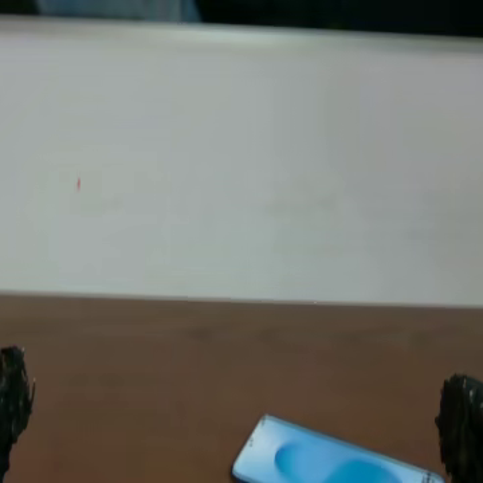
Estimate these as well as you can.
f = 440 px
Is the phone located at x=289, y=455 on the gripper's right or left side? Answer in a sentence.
To grasp the phone located at x=289, y=455, the jaws have to slide right.
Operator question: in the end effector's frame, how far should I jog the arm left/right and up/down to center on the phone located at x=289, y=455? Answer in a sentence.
The in-plane displacement from the gripper axis to the phone located at x=289, y=455 amounts to 4.5 cm right and 24.3 cm down.
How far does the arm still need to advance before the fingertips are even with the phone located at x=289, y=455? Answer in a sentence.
Counting only the direction the gripper points, the phone located at x=289, y=455 is ahead of the jaw tips by 17.3 cm.
